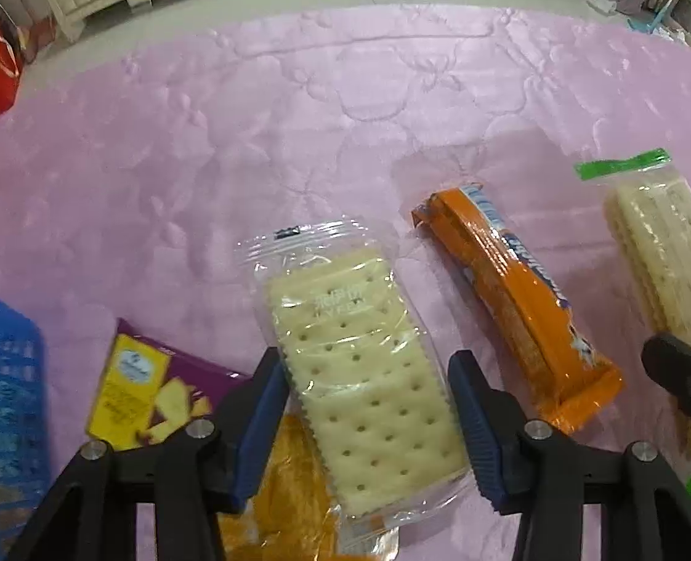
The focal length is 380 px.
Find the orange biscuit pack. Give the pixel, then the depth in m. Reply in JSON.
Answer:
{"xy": [515, 313], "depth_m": 0.108}

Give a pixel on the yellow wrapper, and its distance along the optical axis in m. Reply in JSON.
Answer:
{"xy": [294, 510], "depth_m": 0.111}

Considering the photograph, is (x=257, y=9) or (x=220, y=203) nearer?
(x=220, y=203)

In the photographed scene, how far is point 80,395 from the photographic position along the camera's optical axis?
0.129 m

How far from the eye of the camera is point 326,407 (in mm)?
104

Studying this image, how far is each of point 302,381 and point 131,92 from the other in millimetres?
209

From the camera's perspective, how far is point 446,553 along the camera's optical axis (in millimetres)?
106

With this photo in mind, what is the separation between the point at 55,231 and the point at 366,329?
0.172 m

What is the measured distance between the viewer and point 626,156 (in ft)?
0.518

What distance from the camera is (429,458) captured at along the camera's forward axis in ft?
0.320

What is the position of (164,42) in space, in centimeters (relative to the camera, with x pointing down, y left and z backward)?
(-16.6, 13.2, -20.7)

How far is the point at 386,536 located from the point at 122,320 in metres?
0.132

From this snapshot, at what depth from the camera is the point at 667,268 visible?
0.090 m

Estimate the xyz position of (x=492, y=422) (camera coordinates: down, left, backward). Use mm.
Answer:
(34, -34, -79)

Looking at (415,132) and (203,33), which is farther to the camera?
(203,33)

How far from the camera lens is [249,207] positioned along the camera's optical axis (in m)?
0.156

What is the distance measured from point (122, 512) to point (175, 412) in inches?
2.38

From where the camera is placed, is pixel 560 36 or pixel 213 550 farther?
pixel 560 36

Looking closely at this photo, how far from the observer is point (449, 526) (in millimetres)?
109

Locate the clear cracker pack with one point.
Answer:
[355, 374]
